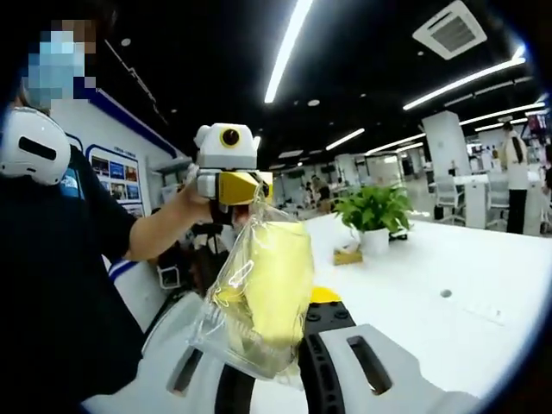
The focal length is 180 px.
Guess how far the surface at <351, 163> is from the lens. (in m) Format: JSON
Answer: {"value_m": 5.06}
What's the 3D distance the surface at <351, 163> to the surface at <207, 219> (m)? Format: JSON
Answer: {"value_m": 5.46}
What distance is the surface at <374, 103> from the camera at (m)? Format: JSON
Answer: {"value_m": 3.20}
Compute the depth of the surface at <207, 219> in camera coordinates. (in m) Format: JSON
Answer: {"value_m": 0.26}
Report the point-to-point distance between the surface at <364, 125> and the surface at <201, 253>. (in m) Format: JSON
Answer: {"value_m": 5.05}
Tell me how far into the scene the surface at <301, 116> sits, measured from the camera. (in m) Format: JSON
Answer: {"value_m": 3.70}
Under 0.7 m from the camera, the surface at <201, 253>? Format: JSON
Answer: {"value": false}
